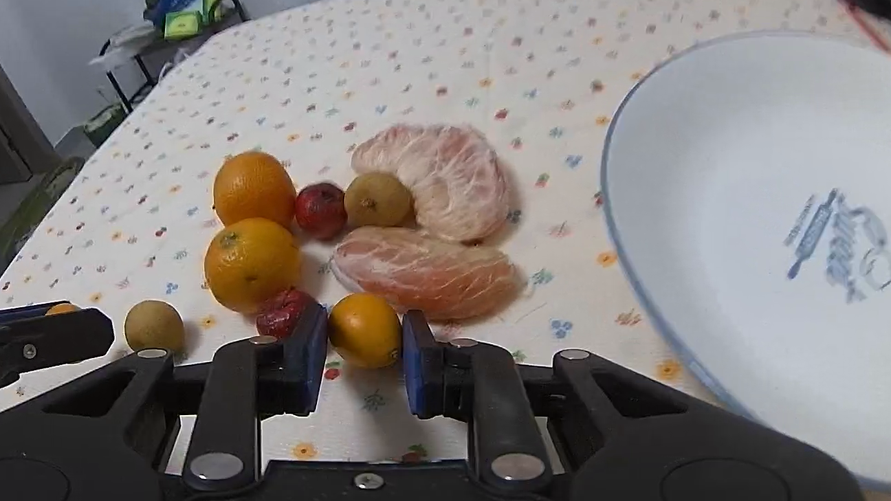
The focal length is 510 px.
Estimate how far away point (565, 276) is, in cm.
17.2
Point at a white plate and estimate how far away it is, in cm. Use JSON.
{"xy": [731, 154], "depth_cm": 17.3}
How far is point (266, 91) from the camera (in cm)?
37.5
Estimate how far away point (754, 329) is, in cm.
12.3
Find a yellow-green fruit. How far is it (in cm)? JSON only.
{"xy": [377, 197], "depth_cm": 20.9}
